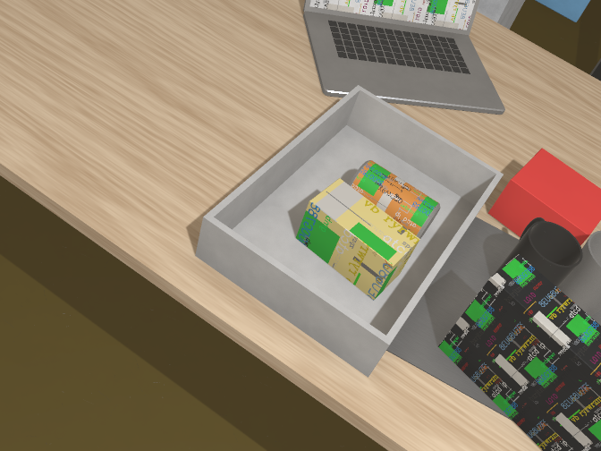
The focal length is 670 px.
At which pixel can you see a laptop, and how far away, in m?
[401,52], 1.246 m

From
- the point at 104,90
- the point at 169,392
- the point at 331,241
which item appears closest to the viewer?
the point at 331,241

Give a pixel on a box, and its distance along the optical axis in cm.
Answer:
(554,365), 71.5 cm

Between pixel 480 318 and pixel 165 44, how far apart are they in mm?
678

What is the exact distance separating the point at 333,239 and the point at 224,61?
1.393 ft

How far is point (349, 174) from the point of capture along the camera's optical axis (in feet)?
3.308

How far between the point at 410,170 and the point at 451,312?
26.2 cm

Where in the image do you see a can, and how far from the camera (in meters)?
(395, 197), 0.911 meters

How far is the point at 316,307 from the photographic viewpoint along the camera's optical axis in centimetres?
77.0

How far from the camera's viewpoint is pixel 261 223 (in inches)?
35.56

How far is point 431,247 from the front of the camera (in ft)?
3.119

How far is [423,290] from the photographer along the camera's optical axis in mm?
799

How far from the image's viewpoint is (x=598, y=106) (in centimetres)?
132.3

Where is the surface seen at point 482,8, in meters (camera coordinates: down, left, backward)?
(-0.669, -0.562, -2.054)

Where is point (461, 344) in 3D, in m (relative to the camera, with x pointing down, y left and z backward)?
(0.145, -0.195, -0.809)

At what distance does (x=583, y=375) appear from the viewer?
2.269 feet

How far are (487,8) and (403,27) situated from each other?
873mm

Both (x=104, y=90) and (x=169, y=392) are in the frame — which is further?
(x=169, y=392)

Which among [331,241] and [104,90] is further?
[104,90]

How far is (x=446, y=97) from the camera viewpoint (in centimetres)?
118.6
